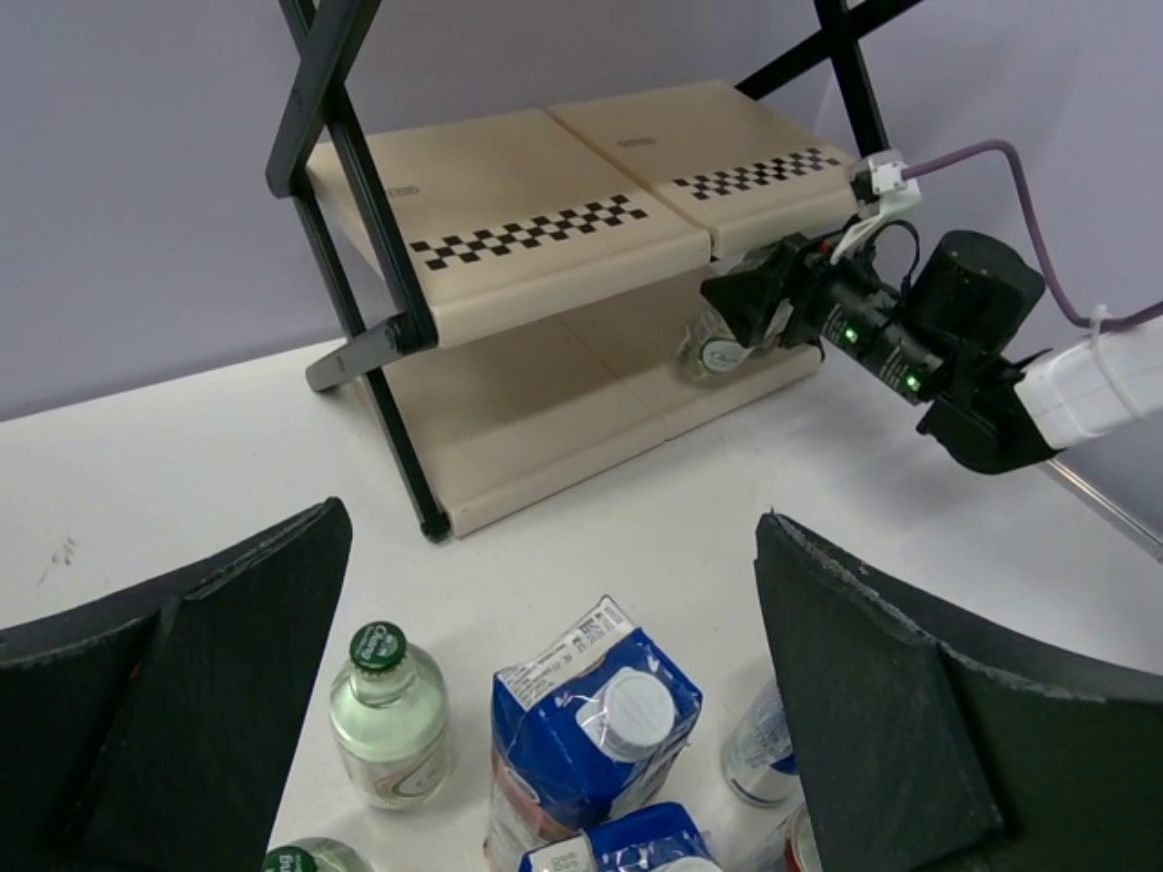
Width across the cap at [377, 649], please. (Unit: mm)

Close to 27mm.

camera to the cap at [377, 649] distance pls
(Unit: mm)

345mm from the camera.

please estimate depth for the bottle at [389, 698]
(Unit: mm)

It's roughly 359mm from the lens.

